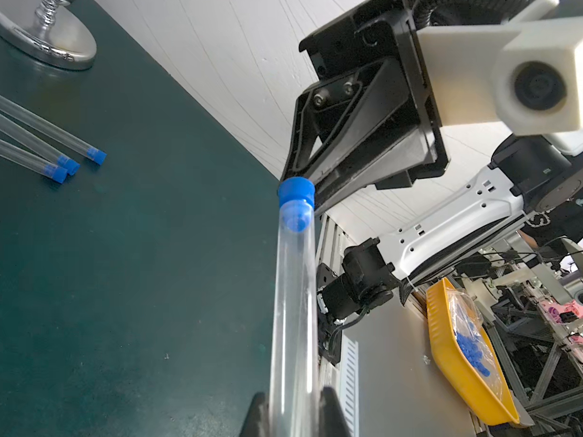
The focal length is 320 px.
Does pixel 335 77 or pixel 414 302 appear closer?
pixel 335 77

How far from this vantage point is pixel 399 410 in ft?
1.81

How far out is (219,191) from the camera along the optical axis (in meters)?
0.58

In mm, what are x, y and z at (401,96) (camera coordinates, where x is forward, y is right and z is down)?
(169, 57, -59)

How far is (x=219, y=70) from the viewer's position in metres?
0.73

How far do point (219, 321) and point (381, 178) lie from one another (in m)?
0.30

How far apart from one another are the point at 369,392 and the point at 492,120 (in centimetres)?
48.0

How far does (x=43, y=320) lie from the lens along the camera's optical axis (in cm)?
27.4

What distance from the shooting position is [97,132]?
456mm

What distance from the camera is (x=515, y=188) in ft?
1.46

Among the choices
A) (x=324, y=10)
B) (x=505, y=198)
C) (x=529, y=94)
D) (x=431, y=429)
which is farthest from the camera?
(x=324, y=10)

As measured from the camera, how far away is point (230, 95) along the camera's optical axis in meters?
0.75

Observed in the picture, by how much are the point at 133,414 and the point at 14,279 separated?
0.15 meters

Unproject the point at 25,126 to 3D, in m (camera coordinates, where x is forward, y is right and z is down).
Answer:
(0.384, -0.319, -0.103)

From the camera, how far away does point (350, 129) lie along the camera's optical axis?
173 millimetres

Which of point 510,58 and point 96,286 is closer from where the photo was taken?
point 510,58

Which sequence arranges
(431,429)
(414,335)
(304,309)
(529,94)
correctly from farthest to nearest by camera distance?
1. (414,335)
2. (431,429)
3. (529,94)
4. (304,309)

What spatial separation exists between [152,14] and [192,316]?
0.64 metres

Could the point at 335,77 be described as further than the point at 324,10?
No

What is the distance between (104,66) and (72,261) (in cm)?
38.9

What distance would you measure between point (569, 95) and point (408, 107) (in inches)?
2.54

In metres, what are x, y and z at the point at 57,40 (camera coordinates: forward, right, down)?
(0.483, -0.349, -0.247)

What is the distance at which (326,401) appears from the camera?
3.39 inches
